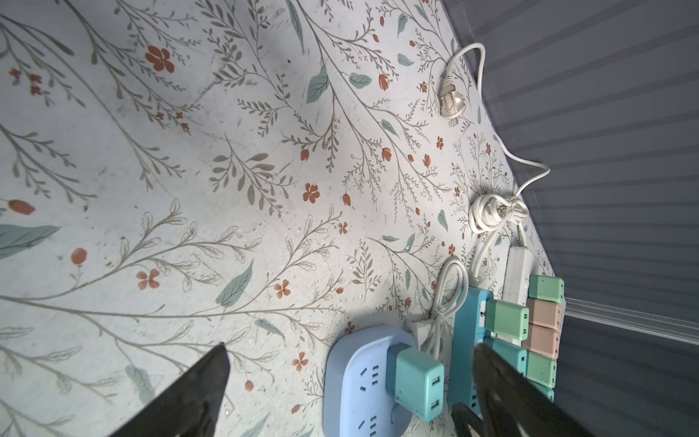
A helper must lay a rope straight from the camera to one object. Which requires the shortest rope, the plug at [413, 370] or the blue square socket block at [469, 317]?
the plug
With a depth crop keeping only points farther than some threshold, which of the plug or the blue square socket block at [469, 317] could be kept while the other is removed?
the blue square socket block
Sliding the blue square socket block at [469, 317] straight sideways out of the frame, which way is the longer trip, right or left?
left
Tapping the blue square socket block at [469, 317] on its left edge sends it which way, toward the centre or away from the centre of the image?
away from the centre
